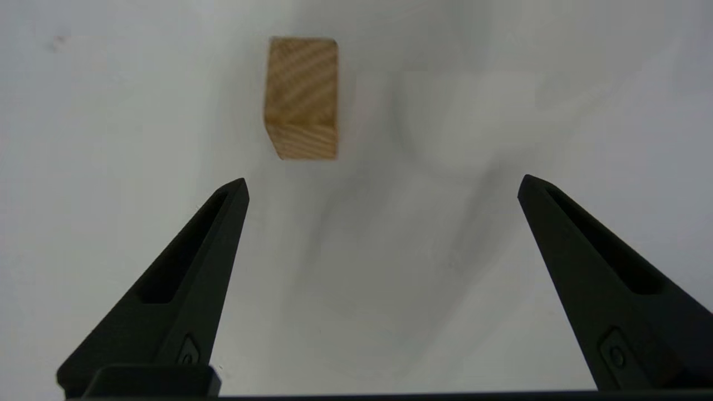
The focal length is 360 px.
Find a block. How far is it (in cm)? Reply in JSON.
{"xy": [302, 97], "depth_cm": 12.9}
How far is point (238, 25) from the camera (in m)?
0.133
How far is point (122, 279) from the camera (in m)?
0.196
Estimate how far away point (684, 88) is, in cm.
14.6
